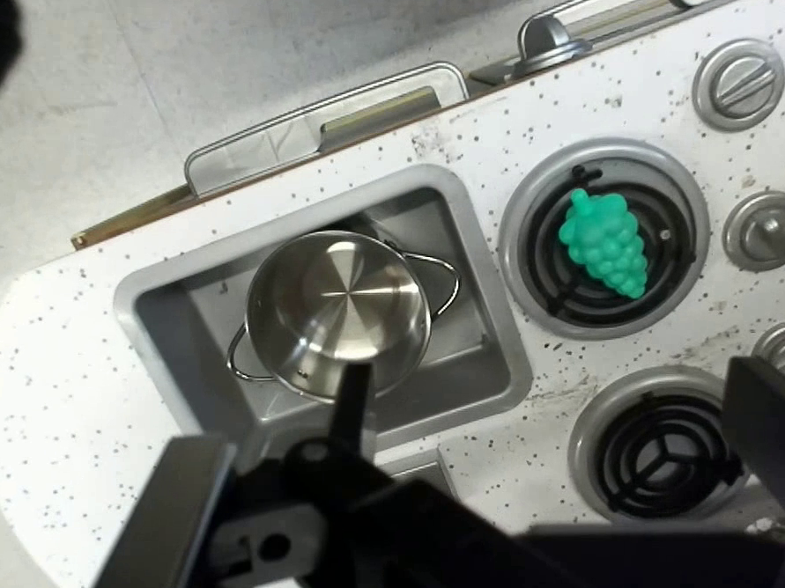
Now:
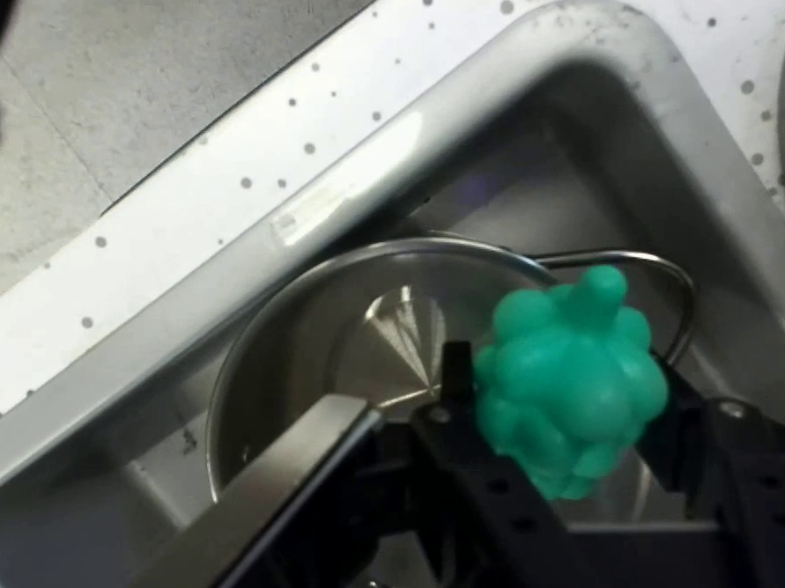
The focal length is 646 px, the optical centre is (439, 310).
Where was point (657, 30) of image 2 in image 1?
[462, 184]
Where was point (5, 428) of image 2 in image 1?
[168, 264]
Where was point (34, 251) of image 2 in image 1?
[77, 111]
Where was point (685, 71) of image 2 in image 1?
[467, 202]
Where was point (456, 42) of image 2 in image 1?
[388, 167]
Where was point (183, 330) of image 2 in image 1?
[255, 244]
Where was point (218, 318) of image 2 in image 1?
[270, 243]
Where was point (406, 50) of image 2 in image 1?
[369, 164]
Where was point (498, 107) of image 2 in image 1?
[398, 195]
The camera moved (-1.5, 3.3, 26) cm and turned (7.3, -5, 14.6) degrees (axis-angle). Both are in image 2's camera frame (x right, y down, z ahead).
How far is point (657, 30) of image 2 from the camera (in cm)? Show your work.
In image 1: (462, 184)
Lens distortion: small
With the camera's turn undone = (462, 184) rotated by (-7.3, 5, -14.6) degrees = (495, 258)
Disparity in y = 258 - 30 = 228 px
Pixels from centre = 258 - 310 = -52 px
Depth = (focal length * move down - pixels from centre * move ahead) / disparity = (646 * 3.3 - (-52) * 26) / 228 = (2131.8 - (-1352)) / 228 = 3483.8 / 228 = 15.3 cm
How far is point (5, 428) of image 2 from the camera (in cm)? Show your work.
In image 1: (168, 264)
Lens distortion: small
With the camera's turn undone = (168, 264) rotated by (-7.3, 5, -14.6) degrees = (238, 407)
Disparity in x = 238 - 5 = 233 px
Pixels from centre = 238 - 439 = -201 px
Depth = (focal length * move right - pixels from centre * move ahead) / disparity = (646 * (-1.5) - (-201) * 26) / 233 = (-969 - (-5226)) / 233 = 4257 / 233 = 18.3 cm
